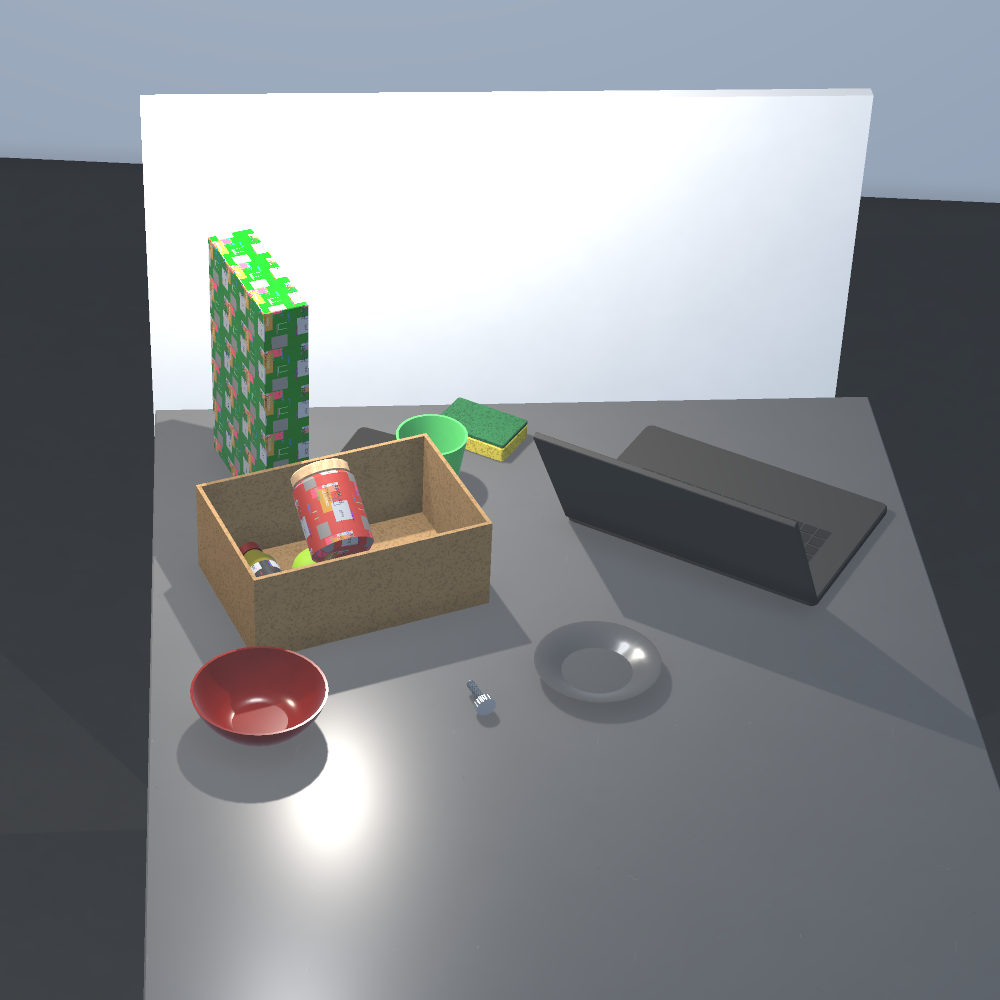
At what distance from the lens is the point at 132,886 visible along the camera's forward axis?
429.8cm

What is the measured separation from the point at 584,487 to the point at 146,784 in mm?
1312

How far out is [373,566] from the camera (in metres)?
3.319

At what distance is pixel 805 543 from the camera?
3.530 metres

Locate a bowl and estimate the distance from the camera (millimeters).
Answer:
(259, 695), 3267 millimeters

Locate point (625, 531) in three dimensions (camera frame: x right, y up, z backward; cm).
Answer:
(15.6, -3.9, -351.7)

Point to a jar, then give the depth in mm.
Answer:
(330, 510), 3332 mm

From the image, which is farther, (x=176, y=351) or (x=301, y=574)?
(x=176, y=351)

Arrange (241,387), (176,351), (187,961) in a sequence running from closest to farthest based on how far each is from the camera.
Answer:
(187,961) < (241,387) < (176,351)

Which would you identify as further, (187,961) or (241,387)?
(241,387)

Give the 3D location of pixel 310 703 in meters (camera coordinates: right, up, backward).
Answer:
(-0.216, -0.232, -3.237)

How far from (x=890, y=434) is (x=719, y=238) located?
1518 mm

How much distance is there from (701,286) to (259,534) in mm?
818

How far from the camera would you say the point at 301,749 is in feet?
10.510

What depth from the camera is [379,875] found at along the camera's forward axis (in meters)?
3.044

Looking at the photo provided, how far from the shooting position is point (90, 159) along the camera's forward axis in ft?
19.875

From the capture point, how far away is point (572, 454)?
3374 mm

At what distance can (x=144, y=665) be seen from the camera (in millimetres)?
4719

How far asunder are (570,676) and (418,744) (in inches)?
8.41
